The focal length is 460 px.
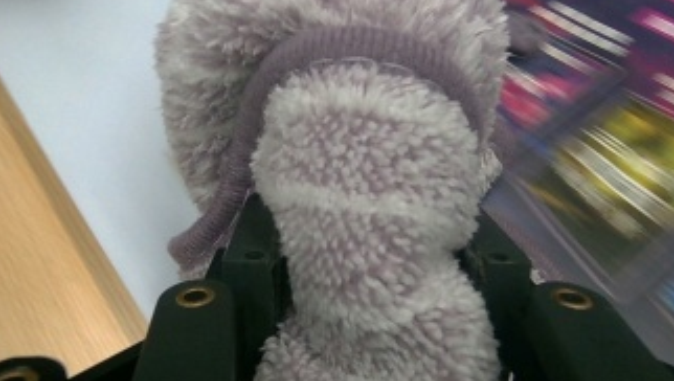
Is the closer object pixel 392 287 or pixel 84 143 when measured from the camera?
pixel 392 287

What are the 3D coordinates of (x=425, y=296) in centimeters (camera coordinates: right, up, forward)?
(1.4, -1.6, 6.9)

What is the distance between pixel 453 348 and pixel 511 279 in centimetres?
1.6

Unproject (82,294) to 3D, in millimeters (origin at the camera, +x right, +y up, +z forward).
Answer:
(-86, -35, 149)

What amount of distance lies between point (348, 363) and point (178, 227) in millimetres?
87

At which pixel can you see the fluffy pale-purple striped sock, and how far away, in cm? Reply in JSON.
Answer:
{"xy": [369, 231], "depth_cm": 7.0}

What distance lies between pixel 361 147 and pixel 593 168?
0.096 m

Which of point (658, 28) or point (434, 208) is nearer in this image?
point (434, 208)

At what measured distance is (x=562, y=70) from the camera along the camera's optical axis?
159mm

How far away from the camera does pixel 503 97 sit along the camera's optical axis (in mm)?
153

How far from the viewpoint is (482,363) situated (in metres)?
0.068

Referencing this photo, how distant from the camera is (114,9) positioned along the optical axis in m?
0.195

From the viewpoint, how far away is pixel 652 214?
0.129 m

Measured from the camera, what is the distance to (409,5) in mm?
81

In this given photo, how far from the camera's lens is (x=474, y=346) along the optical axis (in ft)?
0.225

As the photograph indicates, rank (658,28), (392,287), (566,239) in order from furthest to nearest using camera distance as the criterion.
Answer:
(658,28) > (566,239) > (392,287)

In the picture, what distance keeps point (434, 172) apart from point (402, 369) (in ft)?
0.101

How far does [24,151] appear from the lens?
0.181m
